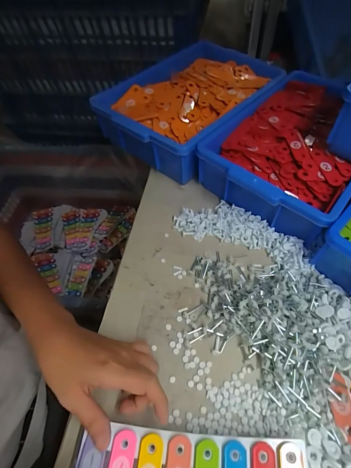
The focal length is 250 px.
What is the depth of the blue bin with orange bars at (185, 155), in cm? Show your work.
Endpoints: (233, 50), (137, 158)
Actual size ≈ 31.8 cm
Size in pixels = sqrt((233 - 137)^2 + (158 - 50)^2) = 144 px
Depth = focal length * actual size / size in pixels = 250 * 31.8 / 144 = 55.2 cm
